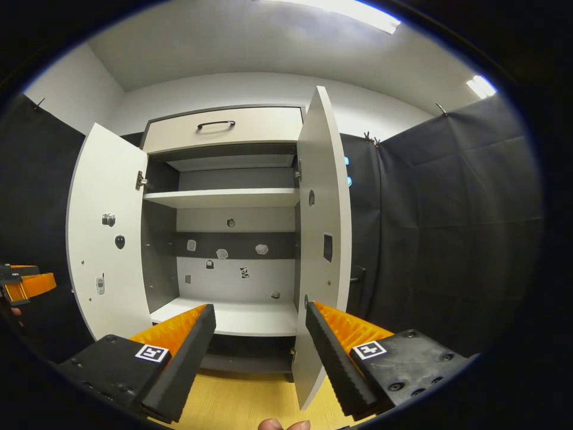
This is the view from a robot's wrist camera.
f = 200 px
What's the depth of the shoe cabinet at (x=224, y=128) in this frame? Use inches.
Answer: Around 19.9 inches.
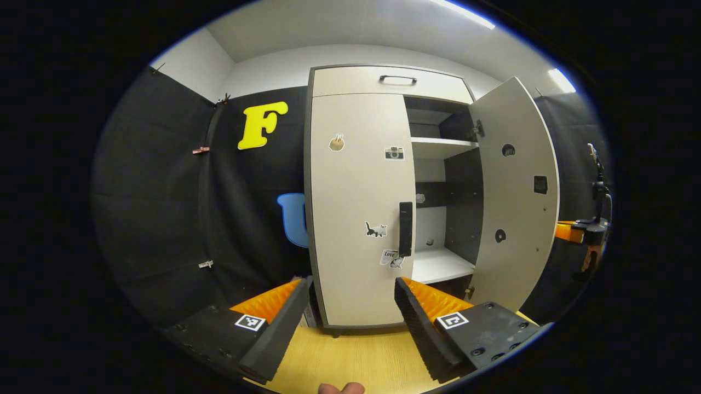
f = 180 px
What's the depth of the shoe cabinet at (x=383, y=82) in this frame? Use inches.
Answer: Around 15.8 inches.
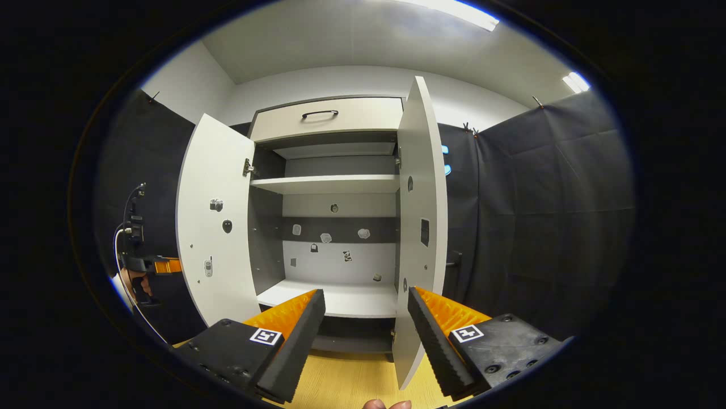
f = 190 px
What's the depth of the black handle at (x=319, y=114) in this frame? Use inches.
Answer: Around 20.0 inches.
